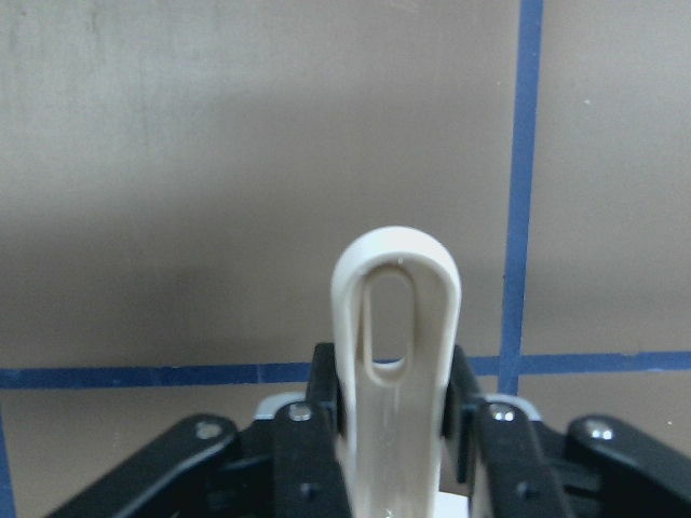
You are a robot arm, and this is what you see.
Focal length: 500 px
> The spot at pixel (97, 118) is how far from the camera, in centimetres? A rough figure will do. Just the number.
21
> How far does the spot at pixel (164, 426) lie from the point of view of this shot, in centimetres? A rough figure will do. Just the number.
23
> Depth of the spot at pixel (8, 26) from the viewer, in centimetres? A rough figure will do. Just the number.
20
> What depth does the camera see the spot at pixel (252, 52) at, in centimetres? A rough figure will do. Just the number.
21
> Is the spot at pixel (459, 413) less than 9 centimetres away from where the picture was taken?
no
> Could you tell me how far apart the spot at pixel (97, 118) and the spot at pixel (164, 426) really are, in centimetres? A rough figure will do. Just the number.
14
